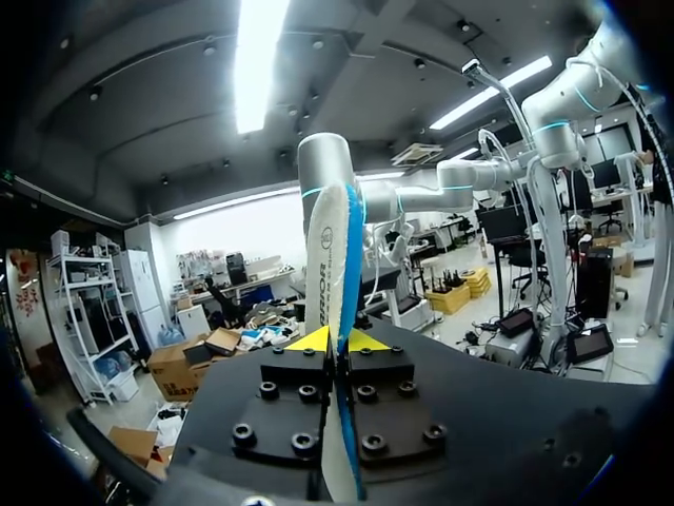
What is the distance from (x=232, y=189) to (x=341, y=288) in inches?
190.44

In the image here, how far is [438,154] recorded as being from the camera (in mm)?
4974

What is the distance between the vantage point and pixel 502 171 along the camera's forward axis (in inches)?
27.97

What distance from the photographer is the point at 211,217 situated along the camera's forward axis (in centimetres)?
441.7

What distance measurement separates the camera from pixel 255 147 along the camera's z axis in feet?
12.571

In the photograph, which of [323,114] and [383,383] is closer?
[383,383]

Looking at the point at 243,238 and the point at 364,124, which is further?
the point at 243,238

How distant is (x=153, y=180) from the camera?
329.9 cm

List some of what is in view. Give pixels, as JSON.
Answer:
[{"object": "insole", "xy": [335, 254]}]

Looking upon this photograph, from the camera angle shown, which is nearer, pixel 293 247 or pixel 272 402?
pixel 272 402

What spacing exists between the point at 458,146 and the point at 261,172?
4764 millimetres

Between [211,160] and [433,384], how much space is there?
15.609 feet

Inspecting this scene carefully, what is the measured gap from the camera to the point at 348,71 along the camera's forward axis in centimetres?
203.5

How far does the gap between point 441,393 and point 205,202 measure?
16.260 ft

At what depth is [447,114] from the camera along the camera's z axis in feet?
9.159

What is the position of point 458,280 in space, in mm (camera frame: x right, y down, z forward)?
(1395, 392, 2315)

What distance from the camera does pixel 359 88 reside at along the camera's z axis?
288.5 cm

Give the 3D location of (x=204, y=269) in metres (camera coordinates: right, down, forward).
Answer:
(-2.989, 0.490, 4.300)
